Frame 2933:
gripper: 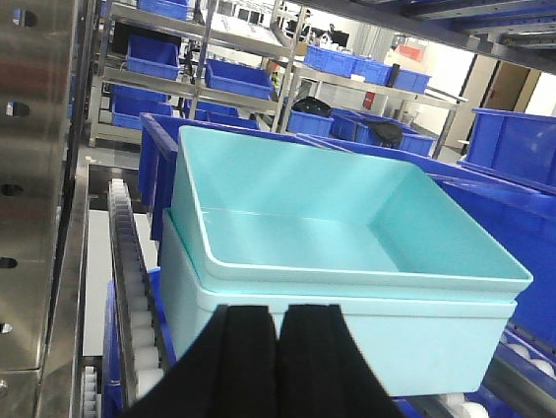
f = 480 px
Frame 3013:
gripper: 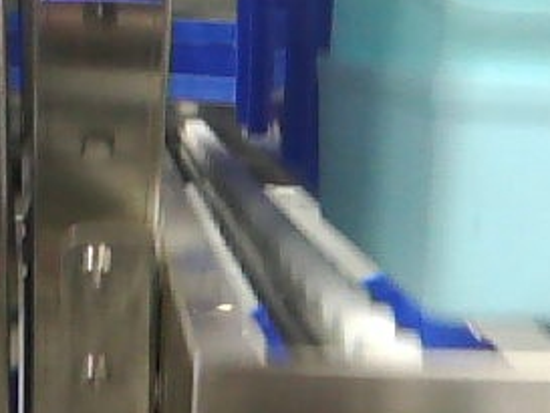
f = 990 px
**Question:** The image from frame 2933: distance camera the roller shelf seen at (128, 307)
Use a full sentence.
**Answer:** The scene depth at the roller shelf seen at (128, 307) is 53.4 cm.

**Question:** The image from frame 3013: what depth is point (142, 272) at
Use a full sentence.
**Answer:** The depth of point (142, 272) is 38.0 cm.

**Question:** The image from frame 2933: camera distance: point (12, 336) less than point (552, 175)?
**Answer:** Yes.

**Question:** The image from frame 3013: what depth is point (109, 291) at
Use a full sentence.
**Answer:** Along the camera's viewing axis, point (109, 291) is 38.6 cm out.

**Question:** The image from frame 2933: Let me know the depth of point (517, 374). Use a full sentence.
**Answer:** The camera is separated from point (517, 374) by 50.7 cm.

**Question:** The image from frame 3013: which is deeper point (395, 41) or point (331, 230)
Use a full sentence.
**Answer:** Depth comparison of point (395, 41) and point (331, 230): the farther is point (331, 230).

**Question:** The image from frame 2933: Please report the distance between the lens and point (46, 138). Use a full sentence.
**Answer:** The image puts point (46, 138) at a depth of 27.0 cm.

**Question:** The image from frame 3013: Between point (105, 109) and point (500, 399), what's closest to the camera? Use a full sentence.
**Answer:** Comparing how far point (105, 109) and point (500, 399) are from the camera, the nearer is point (500, 399).

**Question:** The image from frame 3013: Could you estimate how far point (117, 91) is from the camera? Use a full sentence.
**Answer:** Seen from the camera, point (117, 91) lies at a depth of 36.2 cm.

